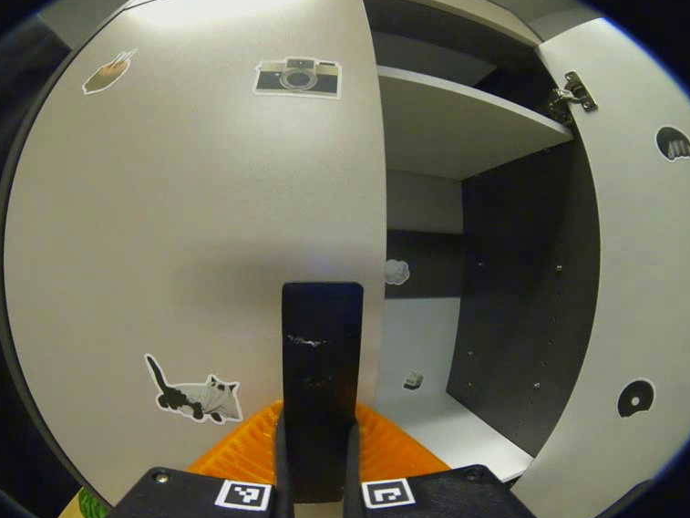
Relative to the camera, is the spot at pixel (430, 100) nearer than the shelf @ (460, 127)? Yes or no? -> yes
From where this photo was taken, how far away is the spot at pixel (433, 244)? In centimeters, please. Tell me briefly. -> It's 45 cm away.
